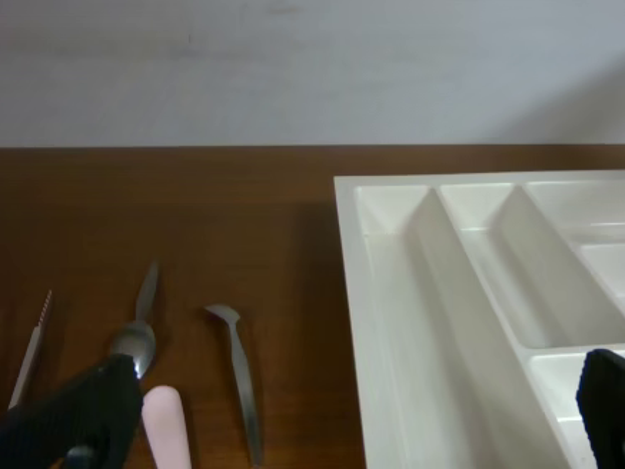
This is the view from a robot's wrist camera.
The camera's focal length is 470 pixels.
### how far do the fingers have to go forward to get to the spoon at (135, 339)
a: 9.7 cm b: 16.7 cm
b: 16.7 cm

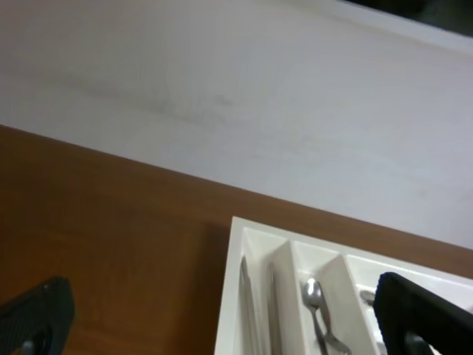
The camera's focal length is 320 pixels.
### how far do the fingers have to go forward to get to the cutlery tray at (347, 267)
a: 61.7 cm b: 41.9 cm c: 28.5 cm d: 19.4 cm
c: 28.5 cm

